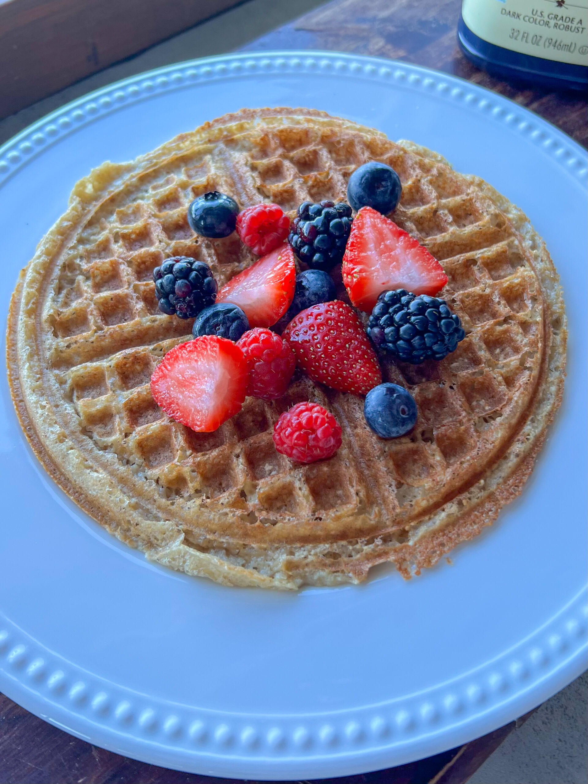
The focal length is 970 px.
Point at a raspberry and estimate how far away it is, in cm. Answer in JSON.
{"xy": [267, 363], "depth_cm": 29.9}
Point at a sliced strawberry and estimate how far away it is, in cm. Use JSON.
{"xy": [386, 261], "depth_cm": 31.6}
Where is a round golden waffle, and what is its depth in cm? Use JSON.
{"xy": [239, 462], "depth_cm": 30.5}
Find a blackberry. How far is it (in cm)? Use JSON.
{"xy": [414, 326], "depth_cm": 29.9}
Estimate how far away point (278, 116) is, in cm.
38.4
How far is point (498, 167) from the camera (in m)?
0.371
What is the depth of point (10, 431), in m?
0.316
